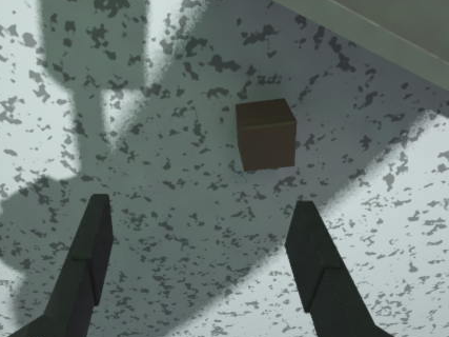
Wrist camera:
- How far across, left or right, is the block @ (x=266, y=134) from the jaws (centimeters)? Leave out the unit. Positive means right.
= 3.4
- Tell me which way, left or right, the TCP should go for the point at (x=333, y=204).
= right
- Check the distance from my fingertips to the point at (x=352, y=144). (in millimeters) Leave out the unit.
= 125
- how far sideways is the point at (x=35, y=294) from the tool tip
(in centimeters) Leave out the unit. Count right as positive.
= -13.3
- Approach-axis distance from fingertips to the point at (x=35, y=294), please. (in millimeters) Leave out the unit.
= 79
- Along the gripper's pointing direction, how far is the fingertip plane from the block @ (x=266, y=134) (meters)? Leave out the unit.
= 0.051
